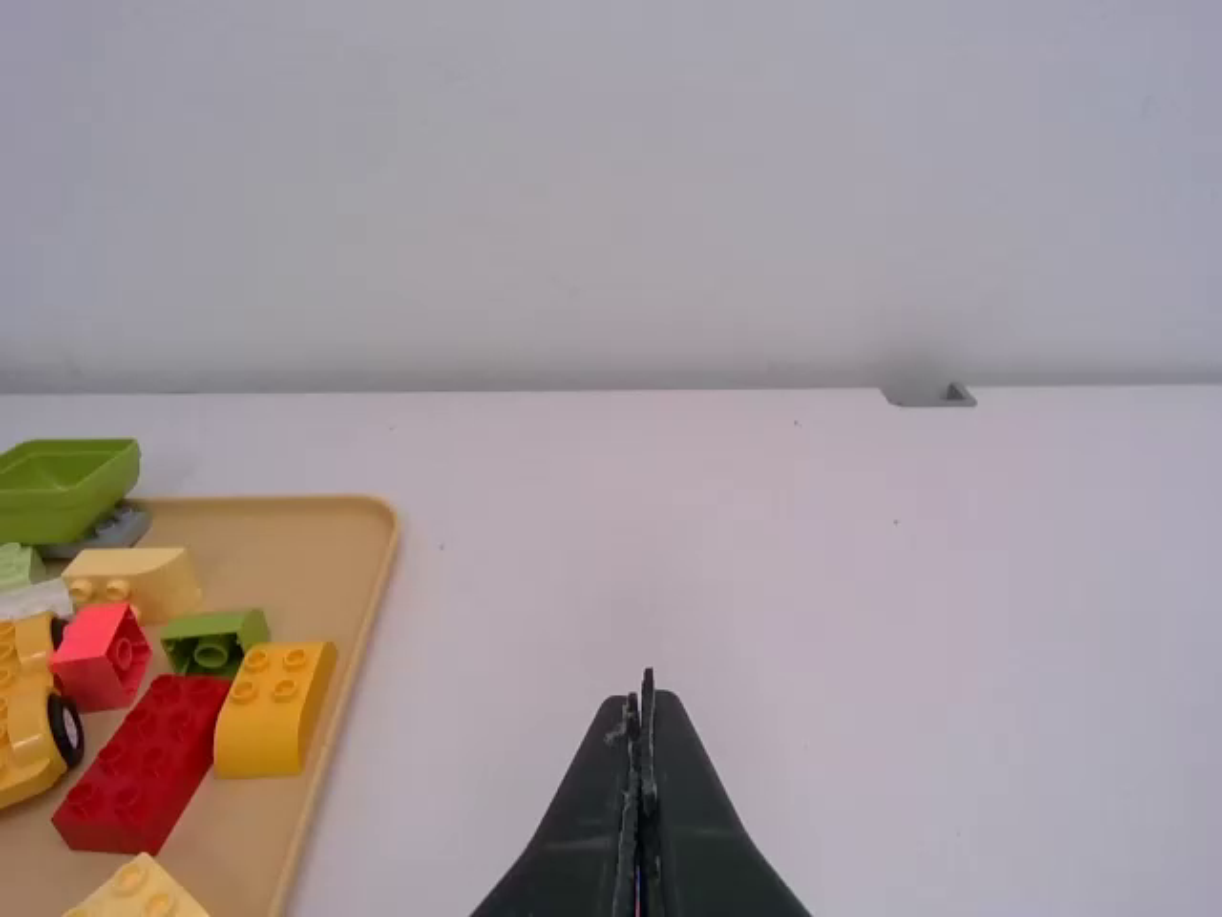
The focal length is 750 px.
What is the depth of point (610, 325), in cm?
56.7
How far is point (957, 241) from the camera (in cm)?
54.6
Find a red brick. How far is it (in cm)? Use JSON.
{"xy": [147, 763], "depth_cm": 27.1}
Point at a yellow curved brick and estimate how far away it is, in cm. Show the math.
Location: (273, 711)
Endpoints: (249, 777), (292, 643)
Span in the image = √((292 - 249)² + (777 - 643)²) = 141 px
Real span ≈ 5.4 cm
Distance from the camera = focal length × real span / span in the image = 750 × 5.4 / 141 = 28.7 cm
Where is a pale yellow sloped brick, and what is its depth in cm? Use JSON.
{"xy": [140, 575], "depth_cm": 34.3}
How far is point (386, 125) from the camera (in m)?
0.49
